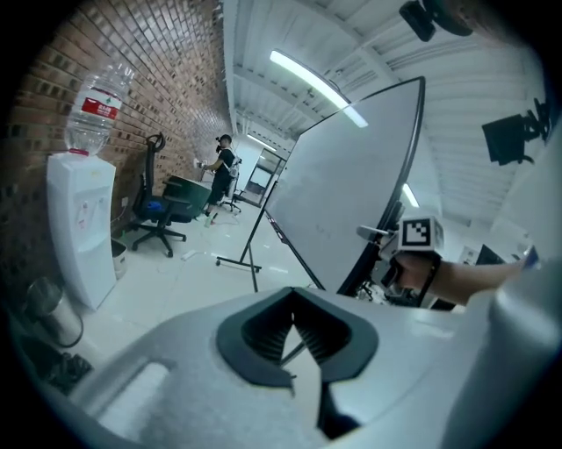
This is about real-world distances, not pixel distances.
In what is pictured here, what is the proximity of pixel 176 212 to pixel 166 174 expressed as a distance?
97.0 centimetres

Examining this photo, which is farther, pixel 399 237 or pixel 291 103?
pixel 291 103

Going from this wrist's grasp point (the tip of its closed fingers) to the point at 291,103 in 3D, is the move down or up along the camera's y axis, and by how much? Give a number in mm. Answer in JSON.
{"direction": "up", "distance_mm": 2170}

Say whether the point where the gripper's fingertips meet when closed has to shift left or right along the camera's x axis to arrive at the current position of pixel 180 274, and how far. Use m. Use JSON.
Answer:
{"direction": "left", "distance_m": 0.919}

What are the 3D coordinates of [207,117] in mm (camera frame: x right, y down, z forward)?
(-1296, -1777, 1682)

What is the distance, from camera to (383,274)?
22.4cm

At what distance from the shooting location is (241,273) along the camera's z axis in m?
1.408

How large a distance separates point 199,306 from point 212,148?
339.5cm

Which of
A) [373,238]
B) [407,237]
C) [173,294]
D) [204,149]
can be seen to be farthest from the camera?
[204,149]

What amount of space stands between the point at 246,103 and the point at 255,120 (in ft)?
1.643

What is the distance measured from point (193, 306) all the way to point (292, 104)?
3.018 metres

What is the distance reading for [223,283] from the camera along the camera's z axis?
1126 mm

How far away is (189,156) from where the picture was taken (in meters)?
1.818

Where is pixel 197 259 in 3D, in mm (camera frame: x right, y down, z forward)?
(-925, 380, 1221)

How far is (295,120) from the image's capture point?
259.9cm

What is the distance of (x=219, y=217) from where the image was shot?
260.7 cm

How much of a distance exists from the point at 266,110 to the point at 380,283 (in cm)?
377.8

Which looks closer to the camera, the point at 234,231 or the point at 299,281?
the point at 299,281

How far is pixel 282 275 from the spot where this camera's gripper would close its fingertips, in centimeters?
176.5

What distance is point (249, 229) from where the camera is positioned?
2.799 metres

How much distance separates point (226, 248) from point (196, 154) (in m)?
1.904

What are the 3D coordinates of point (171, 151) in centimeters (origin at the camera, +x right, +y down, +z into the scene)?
(-142.8, -91.2, 124.2)

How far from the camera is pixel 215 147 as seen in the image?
116.81 inches

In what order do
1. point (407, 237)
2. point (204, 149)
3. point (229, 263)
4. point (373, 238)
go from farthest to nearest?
point (204, 149), point (229, 263), point (373, 238), point (407, 237)

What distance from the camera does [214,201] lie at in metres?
2.186

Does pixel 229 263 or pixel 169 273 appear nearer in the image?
pixel 169 273

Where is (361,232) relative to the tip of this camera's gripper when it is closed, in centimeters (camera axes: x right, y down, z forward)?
(18.1, -3.0, 19.0)
